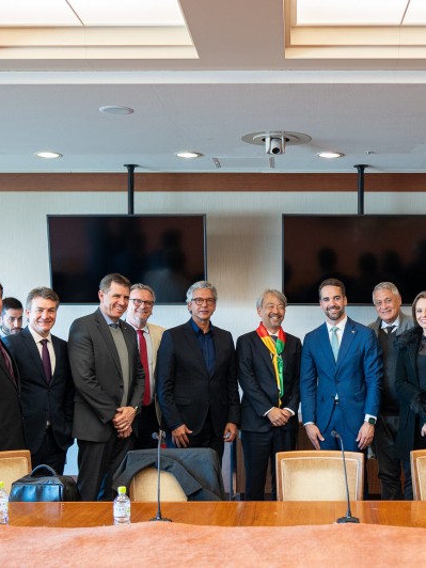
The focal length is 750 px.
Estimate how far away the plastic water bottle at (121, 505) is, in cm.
292.4
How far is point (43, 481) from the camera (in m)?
3.268
